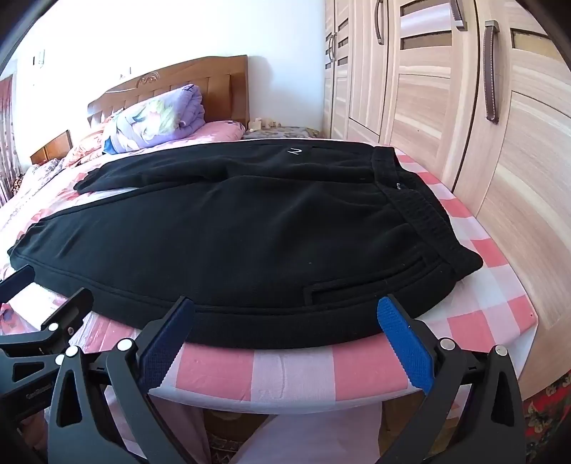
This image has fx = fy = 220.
So how far is the point at (135, 281) from the point at (178, 145)?
1: 1.12 m
2: 2.11 m
1
How much is the distance from the point at (365, 223) to the point at (433, 251)?
1: 0.04 m
2: 0.09 m
2
camera to the point at (365, 223) distance pls
1: 0.35 m
2: 0.24 m
2
What is the distance between the point at (304, 286) and the point at (324, 401), measured point to point?
1: 0.10 m
2: 0.07 m
1
Tell me if the point at (146, 110) is nearer to the camera than 0.68 m.
1: No
2: Yes
1
How much distance separates the camera from the point at (135, 281)?
1: 0.19 m
2: 0.33 m
1
In this image, which is closer: the point at (324, 401) or the point at (304, 286)?
1: the point at (304, 286)
2: the point at (324, 401)
2
How much distance separates the camera from the point at (433, 251)?
1: 0.32 m
2: 0.19 m
2
